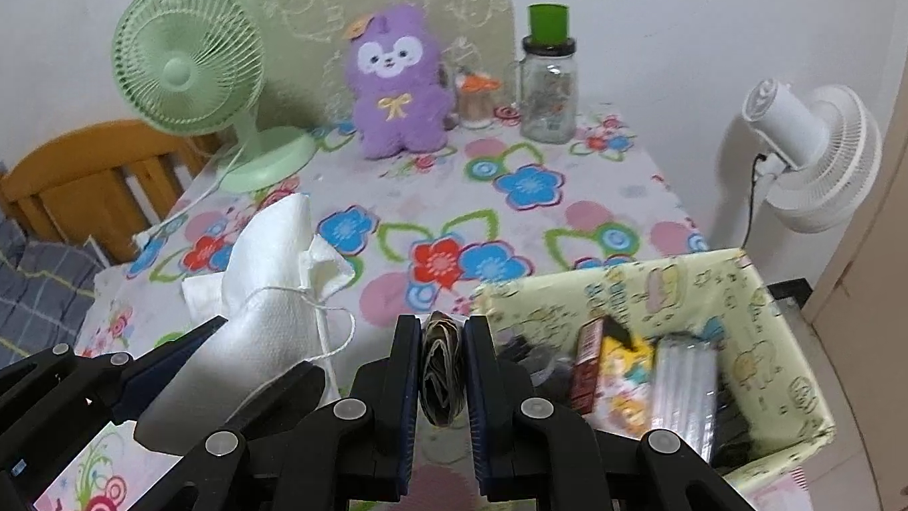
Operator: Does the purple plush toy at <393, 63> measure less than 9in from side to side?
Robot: yep
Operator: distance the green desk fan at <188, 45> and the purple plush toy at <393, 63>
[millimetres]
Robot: 271
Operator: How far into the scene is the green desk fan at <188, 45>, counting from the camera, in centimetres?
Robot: 37.6
